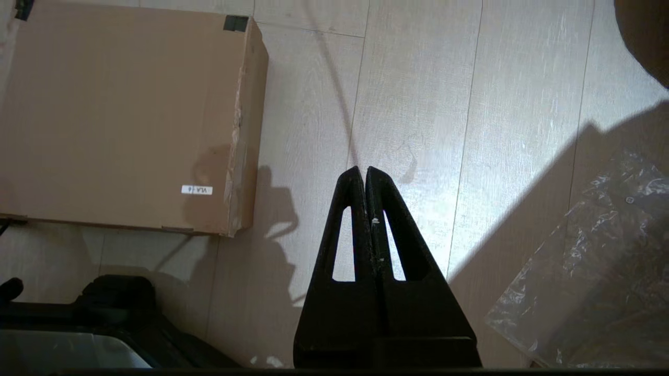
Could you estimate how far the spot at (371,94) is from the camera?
59.2cm
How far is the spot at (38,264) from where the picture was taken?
59.7cm
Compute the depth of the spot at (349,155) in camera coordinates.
59.4cm
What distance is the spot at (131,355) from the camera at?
34.8cm
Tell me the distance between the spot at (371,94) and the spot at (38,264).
67.0cm
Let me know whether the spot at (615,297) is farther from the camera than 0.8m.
No
